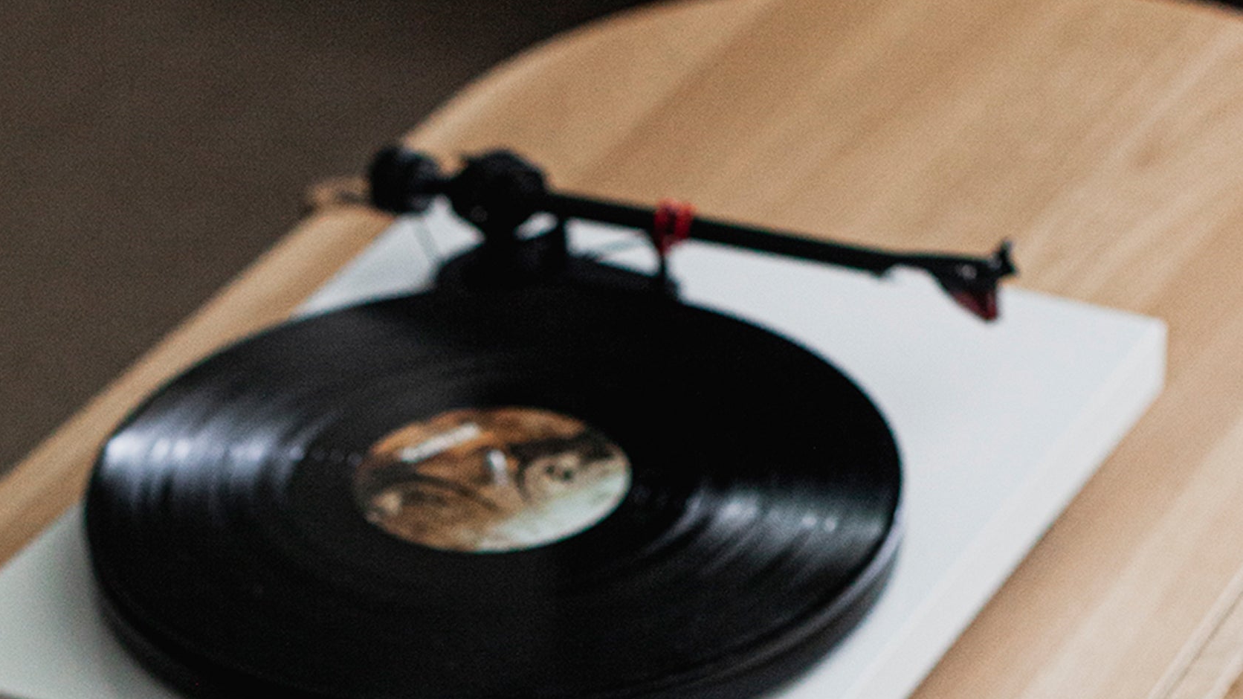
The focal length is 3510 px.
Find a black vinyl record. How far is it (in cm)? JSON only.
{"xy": [495, 523], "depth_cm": 127.2}
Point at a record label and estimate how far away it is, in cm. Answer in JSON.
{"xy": [490, 479], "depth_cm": 129.4}
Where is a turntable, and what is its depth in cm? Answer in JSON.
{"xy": [541, 546], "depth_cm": 125.5}
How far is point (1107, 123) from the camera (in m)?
1.691
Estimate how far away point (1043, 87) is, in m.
1.737
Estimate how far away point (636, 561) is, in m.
1.241
